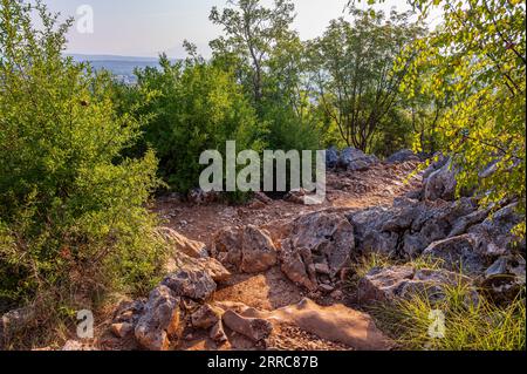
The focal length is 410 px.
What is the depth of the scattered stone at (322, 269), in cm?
515.2
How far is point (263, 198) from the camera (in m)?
8.781
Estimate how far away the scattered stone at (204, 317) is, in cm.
368.4
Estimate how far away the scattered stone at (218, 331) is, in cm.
353.5
